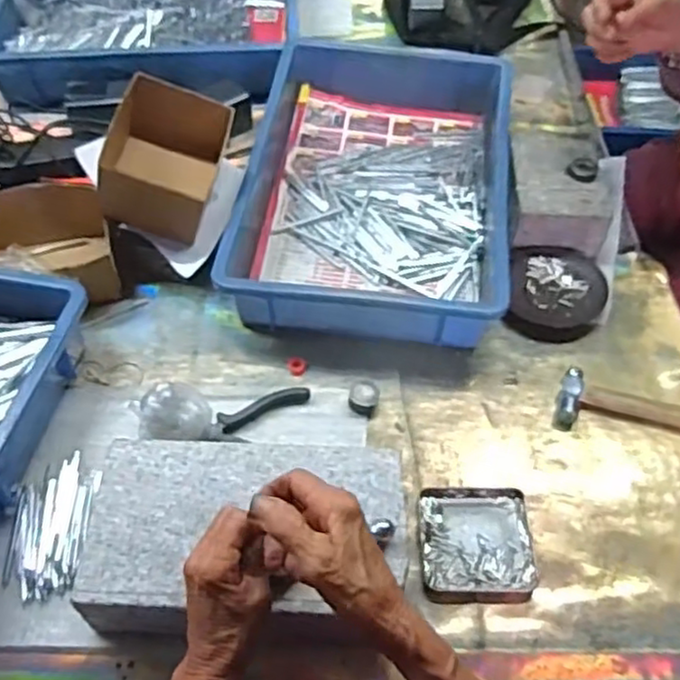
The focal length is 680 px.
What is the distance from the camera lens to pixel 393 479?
0.54 metres

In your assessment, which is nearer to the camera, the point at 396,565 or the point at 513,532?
the point at 396,565

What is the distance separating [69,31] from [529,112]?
67.2cm

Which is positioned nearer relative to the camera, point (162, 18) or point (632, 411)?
point (632, 411)

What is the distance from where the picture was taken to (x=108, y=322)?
0.74 m

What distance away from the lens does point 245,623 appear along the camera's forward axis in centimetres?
42.2

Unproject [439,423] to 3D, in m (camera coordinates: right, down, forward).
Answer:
(0.097, 0.084, 0.668)

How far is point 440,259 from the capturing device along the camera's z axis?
0.79 meters

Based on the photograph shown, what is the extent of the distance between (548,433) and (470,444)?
0.08m

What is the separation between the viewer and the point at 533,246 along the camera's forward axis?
803mm

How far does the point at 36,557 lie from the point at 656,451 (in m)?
0.58

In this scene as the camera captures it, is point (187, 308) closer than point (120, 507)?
No

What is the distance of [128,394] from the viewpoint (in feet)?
2.25

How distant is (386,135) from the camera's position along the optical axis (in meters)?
0.95

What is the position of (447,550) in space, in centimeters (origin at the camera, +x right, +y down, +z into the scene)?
(9.5, 18.6, 58.7)

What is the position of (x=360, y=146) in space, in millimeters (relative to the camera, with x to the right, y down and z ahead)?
(26, -250, 934)

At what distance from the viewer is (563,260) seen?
795 mm

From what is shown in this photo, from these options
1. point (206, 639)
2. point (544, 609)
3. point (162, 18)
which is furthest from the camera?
point (162, 18)

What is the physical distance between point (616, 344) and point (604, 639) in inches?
12.73

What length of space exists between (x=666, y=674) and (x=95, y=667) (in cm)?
46.5

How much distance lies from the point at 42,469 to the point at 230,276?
259 millimetres

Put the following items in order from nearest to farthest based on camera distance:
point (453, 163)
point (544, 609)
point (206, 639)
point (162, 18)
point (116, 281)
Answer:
point (206, 639) → point (544, 609) → point (116, 281) → point (453, 163) → point (162, 18)

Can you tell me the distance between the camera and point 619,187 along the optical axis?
2.838 ft
